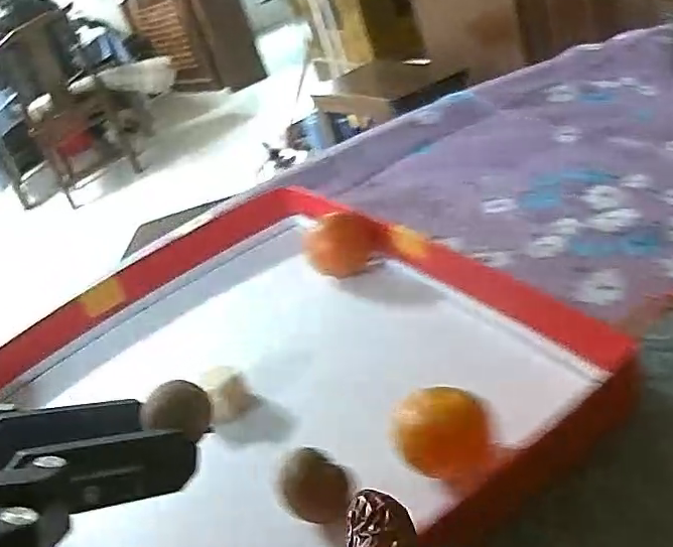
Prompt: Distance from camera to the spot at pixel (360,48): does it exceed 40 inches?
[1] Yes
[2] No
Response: [1]

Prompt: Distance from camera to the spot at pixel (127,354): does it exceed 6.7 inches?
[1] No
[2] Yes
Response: [2]

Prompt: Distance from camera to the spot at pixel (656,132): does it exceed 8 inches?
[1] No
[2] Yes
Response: [2]

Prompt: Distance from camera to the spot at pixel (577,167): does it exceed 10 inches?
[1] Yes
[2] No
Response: [1]

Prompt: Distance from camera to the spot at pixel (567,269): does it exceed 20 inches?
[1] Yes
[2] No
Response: [2]

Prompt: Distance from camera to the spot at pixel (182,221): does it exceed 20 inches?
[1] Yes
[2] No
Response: [1]

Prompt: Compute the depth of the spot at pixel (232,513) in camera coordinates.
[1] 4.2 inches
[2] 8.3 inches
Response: [2]

